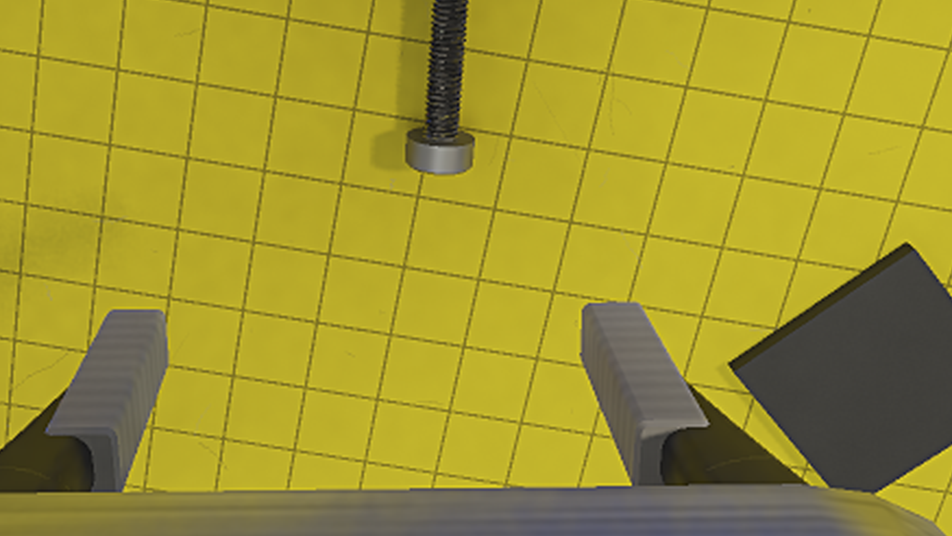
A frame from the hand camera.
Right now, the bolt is 10.4 centimeters from the gripper tips.
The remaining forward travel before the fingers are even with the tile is 10.8 centimeters.
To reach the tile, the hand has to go right.
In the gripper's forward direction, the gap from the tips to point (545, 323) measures 11.4 centimeters.
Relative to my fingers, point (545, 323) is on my right.
